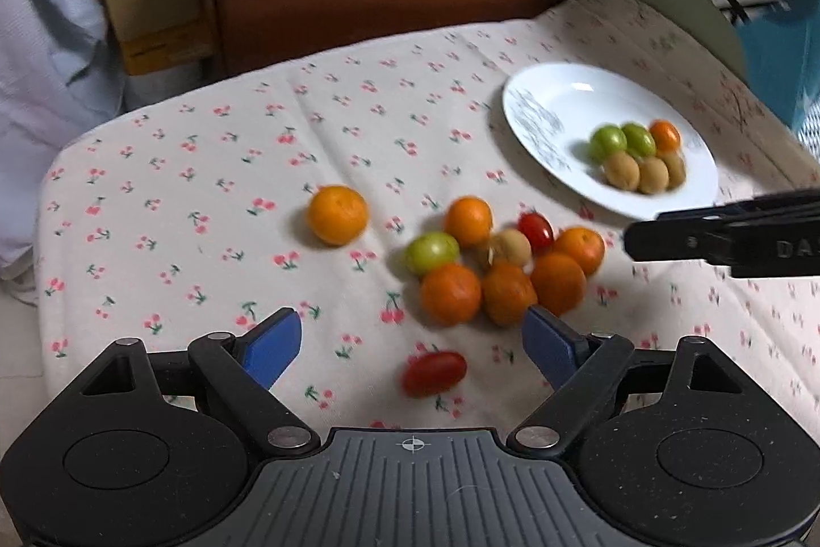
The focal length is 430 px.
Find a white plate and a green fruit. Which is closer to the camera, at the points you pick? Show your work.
White plate: pixel (553, 104), depth ≈ 35.8 cm
Green fruit: pixel (434, 250), depth ≈ 22.5 cm
Comparison: 22.5 < 35.8
Closer: green fruit
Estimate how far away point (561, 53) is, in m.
0.44
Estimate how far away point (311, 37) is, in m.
0.42
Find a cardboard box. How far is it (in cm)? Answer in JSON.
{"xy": [159, 22], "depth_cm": 43.2}
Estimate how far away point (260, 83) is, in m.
0.34
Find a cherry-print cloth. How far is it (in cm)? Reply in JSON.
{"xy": [172, 232], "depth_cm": 23.7}
